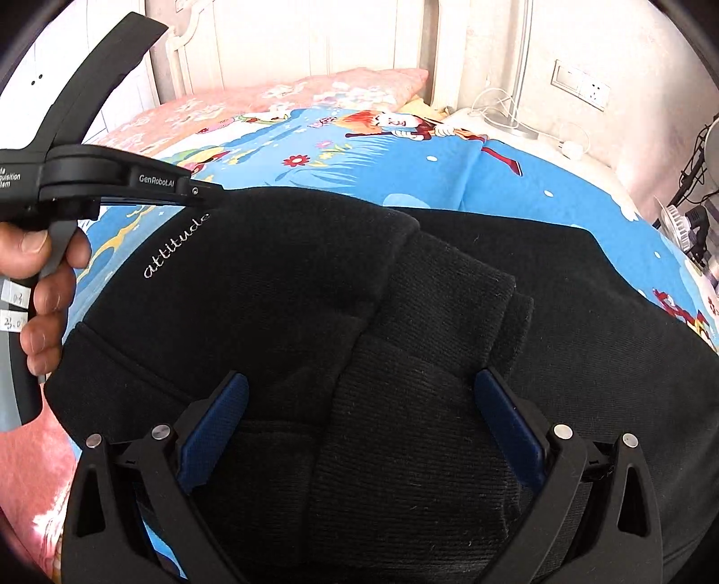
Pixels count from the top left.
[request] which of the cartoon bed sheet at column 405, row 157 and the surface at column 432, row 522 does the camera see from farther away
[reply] cartoon bed sheet at column 405, row 157
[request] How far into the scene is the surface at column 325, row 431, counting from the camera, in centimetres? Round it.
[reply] 9
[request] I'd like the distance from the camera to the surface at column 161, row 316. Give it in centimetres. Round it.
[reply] 12
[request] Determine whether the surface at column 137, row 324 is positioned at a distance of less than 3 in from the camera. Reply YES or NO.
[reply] NO
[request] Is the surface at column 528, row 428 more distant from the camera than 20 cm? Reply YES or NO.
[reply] NO
